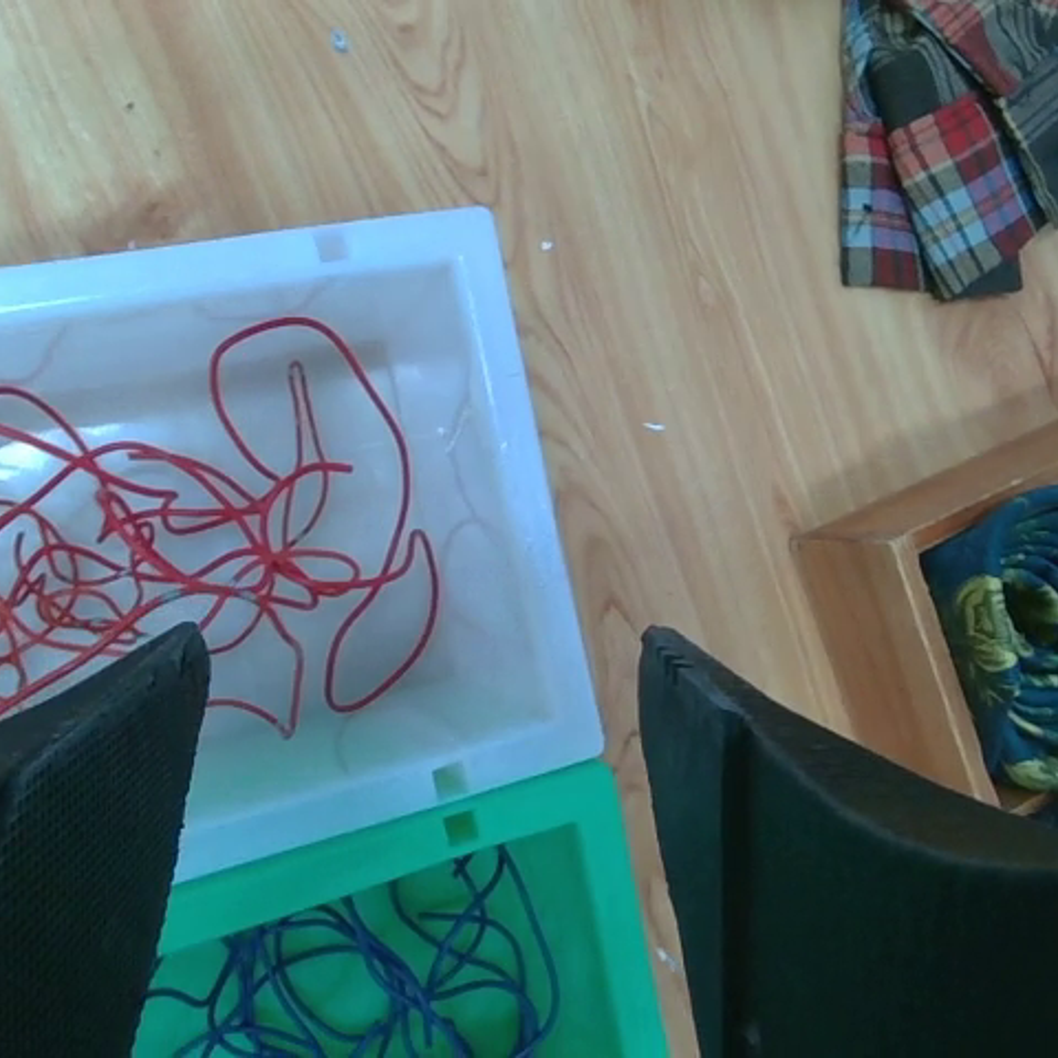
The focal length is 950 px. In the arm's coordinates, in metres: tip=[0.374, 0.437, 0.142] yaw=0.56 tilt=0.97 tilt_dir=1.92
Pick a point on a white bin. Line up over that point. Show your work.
White bin: at (543, 552)
Where the gripper would land: (317, 622)
Offset right in the picture ~ 0.038 m
Offset up in the picture ~ 0.017 m
Picture right, in the arm's axes = (cos(yaw), sin(yaw)) = (cos(0.56), sin(0.56)) = (0.847, 0.531)
Picture up, in the arm's axes = (-sin(yaw), cos(yaw)) = (-0.531, 0.847)
Move = offset right * picture right + offset up * picture up = 0.038 * (0.847, 0.531) + 0.017 * (-0.531, 0.847) = (0.023, 0.035) m
New position = tip + move = (0.374, 0.437) + (0.023, 0.035) = (0.397, 0.472) m
Distance to move = sqrt(0.023**2 + 0.035**2) = 0.042 m
Lined up before the move (within 0.02 m)? 0.042 >= 0.02, so no
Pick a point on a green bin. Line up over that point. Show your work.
Green bin: at (576, 838)
Where the gripper would land: (317, 622)
Offset right in the picture ~ 0.046 m
Offset up in the picture ~ -0.044 m
Picture right, in the arm's axes = (cos(yaw), sin(yaw)) = (cos(0.56), sin(0.56)) = (0.847, 0.531)
Picture up, in the arm's axes = (-sin(yaw), cos(yaw)) = (-0.531, 0.847)
Move = offset right * picture right + offset up * picture up = 0.046 * (0.847, 0.531) + (-0.044) * (-0.531, 0.847) = (0.062, -0.013) m
New position = tip + move = (0.374, 0.437) + (0.062, -0.013) = (0.436, 0.424) m
Distance to move = sqrt(0.062**2 + (-0.013)**2) = 0.063 m
Lined up before the move (within 0.02 m)? 0.063 >= 0.02, so no
